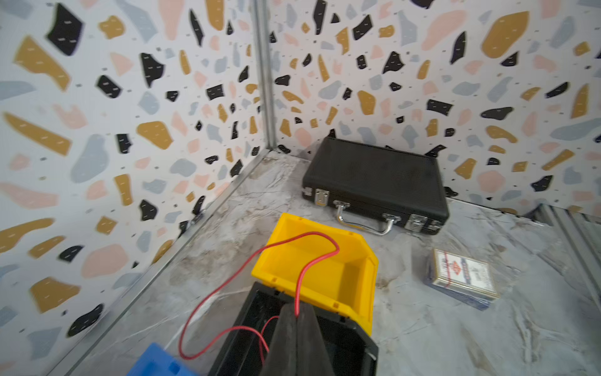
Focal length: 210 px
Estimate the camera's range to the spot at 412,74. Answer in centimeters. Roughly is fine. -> Maybe 46 cm.
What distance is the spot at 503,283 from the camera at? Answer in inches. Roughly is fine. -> Estimated at 15 in.
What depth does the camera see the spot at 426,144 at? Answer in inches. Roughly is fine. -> I'd estimate 21 in.
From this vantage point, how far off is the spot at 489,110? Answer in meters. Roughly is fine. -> The depth is 0.44 m.
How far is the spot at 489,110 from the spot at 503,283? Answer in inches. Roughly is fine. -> It comes to 13 in.
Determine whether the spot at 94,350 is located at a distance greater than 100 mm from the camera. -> yes
